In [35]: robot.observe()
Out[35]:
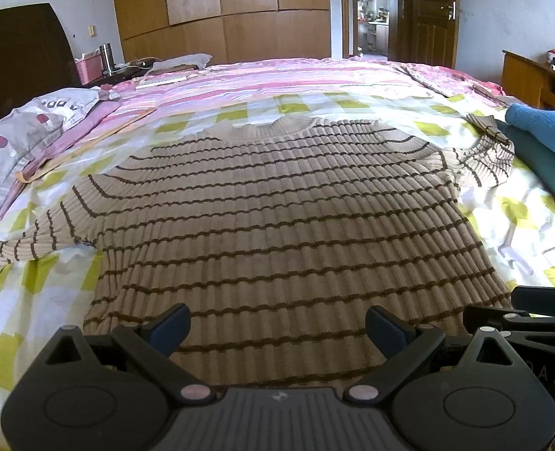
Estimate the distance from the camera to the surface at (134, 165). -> about 347 millimetres
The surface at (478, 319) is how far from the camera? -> about 134 millimetres
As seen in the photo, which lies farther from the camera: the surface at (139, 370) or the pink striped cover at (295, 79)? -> the pink striped cover at (295, 79)
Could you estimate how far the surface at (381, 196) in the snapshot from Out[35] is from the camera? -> about 263 millimetres
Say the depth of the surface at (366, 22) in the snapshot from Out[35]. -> about 4661 millimetres
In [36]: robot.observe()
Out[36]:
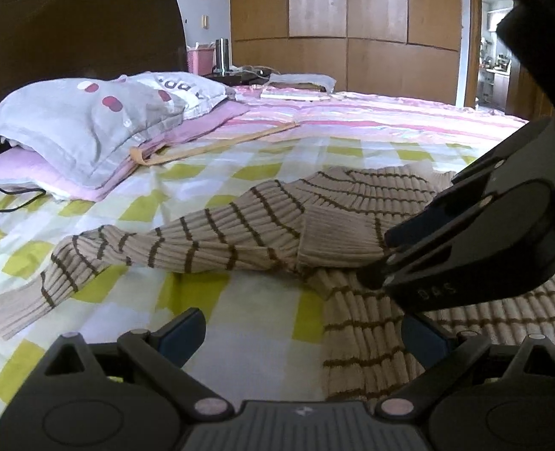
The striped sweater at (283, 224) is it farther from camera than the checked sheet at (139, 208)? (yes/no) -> no
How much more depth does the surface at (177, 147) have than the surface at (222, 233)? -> about 297 millimetres
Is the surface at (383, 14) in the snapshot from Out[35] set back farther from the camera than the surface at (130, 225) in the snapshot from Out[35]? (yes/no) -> yes
